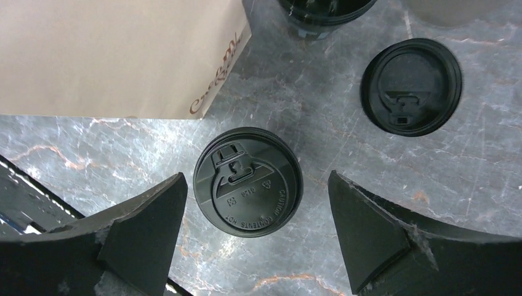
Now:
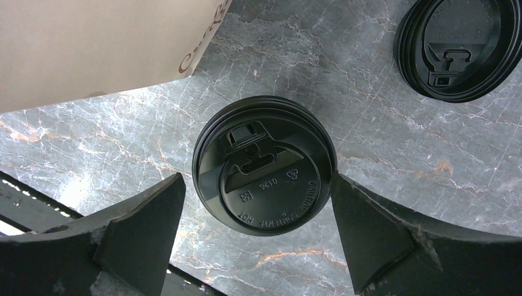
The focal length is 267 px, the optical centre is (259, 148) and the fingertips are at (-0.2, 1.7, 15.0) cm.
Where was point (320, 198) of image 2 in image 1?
[288, 204]
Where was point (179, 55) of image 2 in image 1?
[189, 99]
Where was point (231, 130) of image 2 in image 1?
[220, 149]
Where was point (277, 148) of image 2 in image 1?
[255, 164]
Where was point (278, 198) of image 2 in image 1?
[256, 204]
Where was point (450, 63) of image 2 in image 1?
[403, 106]
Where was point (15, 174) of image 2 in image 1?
[62, 195]
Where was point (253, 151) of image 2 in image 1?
[236, 165]
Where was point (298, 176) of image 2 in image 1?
[271, 185]
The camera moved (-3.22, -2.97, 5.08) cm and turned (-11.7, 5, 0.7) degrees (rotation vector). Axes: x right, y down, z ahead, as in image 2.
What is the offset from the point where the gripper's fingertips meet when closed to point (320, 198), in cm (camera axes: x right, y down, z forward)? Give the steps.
Match in image 1: (288, 204)
Lens distortion: small
Corrected for the turn = (288, 204) rotated by (11.7, -5, -0.7) degrees = (264, 148)
Disparity in x = 264 - 320 = -56 px
Pixels from centre = 264 - 259 = 5 px
Depth = (focal length * move right - pixels from centre * move ahead) / disparity = (267 * (-3.22) - 5 * 5.08) / (-56) = (-859.74 - 25.4) / (-56) = -885.14 / (-56) = 15.8 cm
Right of the camera = (x - centre x) * depth / focal length = (320 - 259) * 15.8 / 267 = 3.6 cm
Down from the camera = (y - centre y) * depth / focal length = (198 - 148) * 15.8 / 267 = 3.0 cm
Offset = (right, down, depth) - fingertips = (3.6, 3.0, 15.8) - (-0.2, 1.7, 15.0) = (3.8, 1.3, 0.8) cm
Between the fingers? maybe
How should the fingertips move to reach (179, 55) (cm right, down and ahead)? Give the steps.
Match in image 1: (189, 99)
Lens distortion: small
Corrected for the turn = (189, 99) rotated by (11.7, -5, -0.7) degrees = (157, 38)
Disparity in x = 157 - 179 = -22 px
Pixels from centre = 157 - 259 = -102 px
Depth = (focal length * move right - pixels from centre * move ahead) / disparity = (267 * (-3.22) - (-102) * 5.08) / (-22) = (-859.74 - (-518.16)) / (-22) = -341.58 / (-22) = 15.5 cm
Right of the camera = (x - centre x) * depth / focal length = (179 - 259) * 15.5 / 267 = -4.6 cm
Down from the camera = (y - centre y) * depth / focal length = (55 - 148) * 15.5 / 267 = -5.4 cm
Offset = (right, down, depth) - fingertips = (-4.6, -5.4, 15.5) - (-0.2, 1.7, 15.0) = (-4.4, -7.1, 0.5) cm
Between the fingers? no
